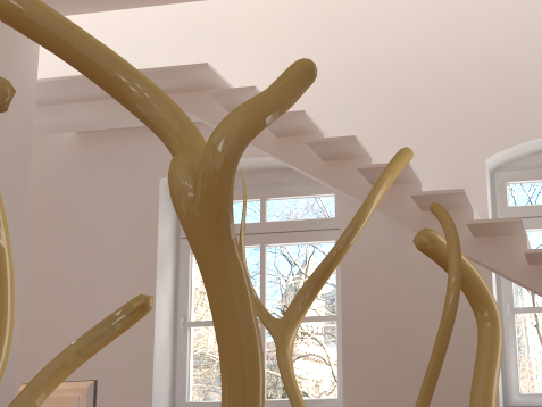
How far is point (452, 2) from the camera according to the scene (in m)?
6.84

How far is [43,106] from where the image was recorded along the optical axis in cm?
683

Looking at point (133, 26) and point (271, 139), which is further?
point (133, 26)

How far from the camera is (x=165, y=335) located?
23.5ft

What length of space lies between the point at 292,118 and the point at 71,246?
2.23m

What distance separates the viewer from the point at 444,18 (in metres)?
6.83

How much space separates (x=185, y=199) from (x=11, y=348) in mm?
5742

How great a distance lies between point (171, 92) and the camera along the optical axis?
6.54 meters

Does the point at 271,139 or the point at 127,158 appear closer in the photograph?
the point at 271,139

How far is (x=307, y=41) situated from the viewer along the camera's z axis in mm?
7102

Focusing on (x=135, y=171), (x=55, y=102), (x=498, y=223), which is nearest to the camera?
(x=498, y=223)

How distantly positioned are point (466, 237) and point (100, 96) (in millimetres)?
2537

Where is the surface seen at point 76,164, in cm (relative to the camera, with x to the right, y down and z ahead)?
(-140, -29, 743)

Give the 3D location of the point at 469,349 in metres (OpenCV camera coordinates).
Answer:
(1.25, 0.92, 6.35)

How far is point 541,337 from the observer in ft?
27.1

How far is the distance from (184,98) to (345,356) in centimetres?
196

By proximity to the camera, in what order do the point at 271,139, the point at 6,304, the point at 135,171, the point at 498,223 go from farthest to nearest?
the point at 135,171 → the point at 271,139 → the point at 498,223 → the point at 6,304

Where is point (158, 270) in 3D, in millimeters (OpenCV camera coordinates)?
(-772, 455, 7112)

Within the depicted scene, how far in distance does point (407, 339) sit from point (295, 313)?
20.0 ft

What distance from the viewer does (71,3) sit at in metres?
6.09

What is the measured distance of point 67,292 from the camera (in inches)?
285

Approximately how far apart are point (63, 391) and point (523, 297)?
4.53 m

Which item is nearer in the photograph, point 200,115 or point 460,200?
point 460,200
